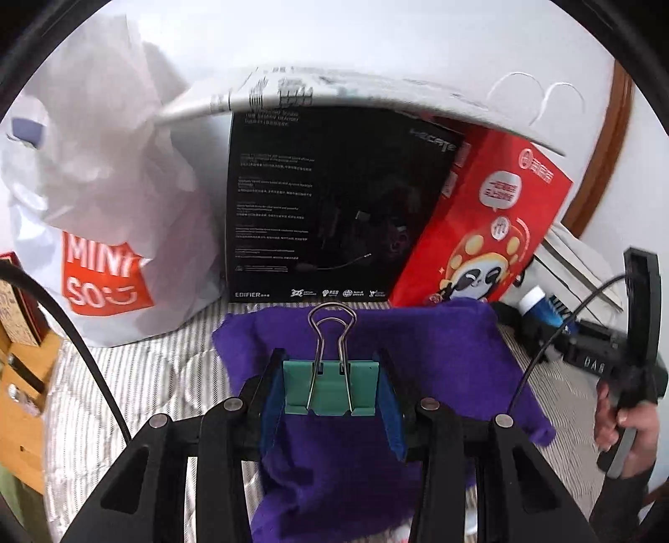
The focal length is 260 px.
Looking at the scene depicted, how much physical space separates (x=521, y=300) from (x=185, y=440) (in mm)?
298

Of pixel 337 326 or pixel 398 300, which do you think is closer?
pixel 337 326

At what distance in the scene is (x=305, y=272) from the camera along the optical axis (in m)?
0.276

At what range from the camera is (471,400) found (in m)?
0.255

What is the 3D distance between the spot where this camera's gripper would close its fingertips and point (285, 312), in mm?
129

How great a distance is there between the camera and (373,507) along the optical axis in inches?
6.22

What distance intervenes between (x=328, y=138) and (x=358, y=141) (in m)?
0.026

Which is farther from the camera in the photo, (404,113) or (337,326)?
(337,326)

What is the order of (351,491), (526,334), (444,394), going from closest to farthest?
(351,491) → (526,334) → (444,394)

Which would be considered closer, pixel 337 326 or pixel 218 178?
pixel 218 178

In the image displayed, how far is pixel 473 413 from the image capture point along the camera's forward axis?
24.2cm

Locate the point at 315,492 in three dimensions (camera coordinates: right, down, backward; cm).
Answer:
(-1.2, 16.6, -16.2)

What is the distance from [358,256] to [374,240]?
2.5cm

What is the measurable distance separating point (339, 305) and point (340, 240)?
0.218 feet

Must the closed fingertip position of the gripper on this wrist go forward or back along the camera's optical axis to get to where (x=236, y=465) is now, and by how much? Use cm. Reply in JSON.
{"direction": "back", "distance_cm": 7.8}

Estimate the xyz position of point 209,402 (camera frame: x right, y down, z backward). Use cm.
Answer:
(-11.2, 10.4, -20.2)

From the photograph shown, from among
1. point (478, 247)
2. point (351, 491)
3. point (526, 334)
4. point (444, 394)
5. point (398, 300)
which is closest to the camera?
point (351, 491)

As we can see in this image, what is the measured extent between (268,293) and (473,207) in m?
0.251

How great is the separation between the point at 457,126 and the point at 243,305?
30.3 cm

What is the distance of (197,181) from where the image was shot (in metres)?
0.178

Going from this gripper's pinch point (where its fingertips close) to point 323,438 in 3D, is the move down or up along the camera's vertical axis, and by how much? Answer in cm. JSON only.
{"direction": "down", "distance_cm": 9.7}

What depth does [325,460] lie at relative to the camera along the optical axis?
185mm

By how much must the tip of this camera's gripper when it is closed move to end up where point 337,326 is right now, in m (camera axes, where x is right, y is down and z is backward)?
(0.008, 0.003, -0.133)

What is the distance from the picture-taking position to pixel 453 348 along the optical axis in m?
0.307

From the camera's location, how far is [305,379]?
4.15 inches

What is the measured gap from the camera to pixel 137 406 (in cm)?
17.2

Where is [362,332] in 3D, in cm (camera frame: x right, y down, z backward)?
(3.6, 4.7, -27.6)
